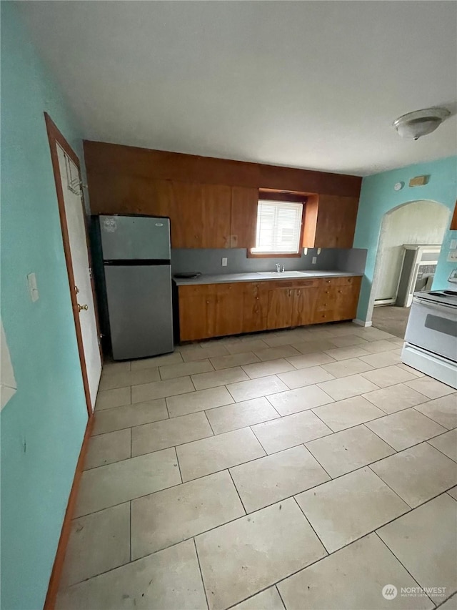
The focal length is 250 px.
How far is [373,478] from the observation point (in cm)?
161

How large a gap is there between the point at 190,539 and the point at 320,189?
13.7 ft

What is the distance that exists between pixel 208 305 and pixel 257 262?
3.95ft

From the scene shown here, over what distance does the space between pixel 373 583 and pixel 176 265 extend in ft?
11.0

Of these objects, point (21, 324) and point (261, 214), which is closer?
point (21, 324)

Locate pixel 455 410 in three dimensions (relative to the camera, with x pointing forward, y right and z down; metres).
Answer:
(2.24, 2.05, 0.95)

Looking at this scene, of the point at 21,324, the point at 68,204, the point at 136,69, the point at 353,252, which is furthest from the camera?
the point at 353,252

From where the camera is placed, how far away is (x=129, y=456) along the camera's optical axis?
171cm

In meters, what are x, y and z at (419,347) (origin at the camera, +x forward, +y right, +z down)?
(2.87, 2.20, 0.49)

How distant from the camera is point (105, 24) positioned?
1147mm

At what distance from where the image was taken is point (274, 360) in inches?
121

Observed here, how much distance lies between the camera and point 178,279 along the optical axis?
3305 millimetres

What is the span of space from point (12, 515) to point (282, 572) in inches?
45.2

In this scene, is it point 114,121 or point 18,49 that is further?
point 114,121

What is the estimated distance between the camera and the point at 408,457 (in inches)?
69.2

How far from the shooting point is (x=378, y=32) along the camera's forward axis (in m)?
1.14

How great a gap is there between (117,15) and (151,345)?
8.57ft

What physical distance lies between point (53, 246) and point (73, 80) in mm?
1098

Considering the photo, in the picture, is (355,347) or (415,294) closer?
(415,294)

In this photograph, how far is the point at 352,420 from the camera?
6.83 ft

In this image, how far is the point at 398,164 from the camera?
324 cm

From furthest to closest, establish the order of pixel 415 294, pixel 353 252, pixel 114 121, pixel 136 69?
pixel 353 252, pixel 415 294, pixel 114 121, pixel 136 69

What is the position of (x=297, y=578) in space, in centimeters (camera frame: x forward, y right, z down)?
(113, 31, 124)
